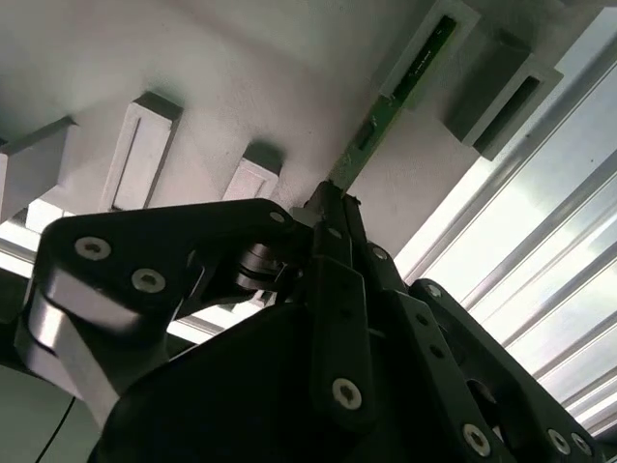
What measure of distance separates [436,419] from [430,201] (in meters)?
0.124

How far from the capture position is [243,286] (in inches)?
4.33

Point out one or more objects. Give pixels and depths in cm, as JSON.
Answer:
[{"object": "tray", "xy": [142, 159], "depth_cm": 16.0}]

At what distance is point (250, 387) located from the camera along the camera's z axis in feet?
0.221

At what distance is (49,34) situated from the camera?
0.472 ft

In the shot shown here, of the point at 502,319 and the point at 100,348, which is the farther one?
the point at 502,319

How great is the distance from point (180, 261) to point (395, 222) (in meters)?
0.123

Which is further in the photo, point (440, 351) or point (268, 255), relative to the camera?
point (268, 255)

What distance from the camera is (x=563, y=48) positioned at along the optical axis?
0.465 feet

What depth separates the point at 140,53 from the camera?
0.146m

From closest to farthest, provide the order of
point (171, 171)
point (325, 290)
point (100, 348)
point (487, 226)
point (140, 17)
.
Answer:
point (100, 348) < point (325, 290) < point (140, 17) < point (171, 171) < point (487, 226)

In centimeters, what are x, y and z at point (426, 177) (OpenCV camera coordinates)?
(5.2, -2.4, 17.1)

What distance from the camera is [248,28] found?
141mm

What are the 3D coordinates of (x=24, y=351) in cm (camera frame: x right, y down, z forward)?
(-6.2, 2.6, 8.3)

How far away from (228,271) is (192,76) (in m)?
0.086

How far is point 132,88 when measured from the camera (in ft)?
0.503

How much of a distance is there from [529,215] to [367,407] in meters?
0.162

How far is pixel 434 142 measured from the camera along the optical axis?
162mm
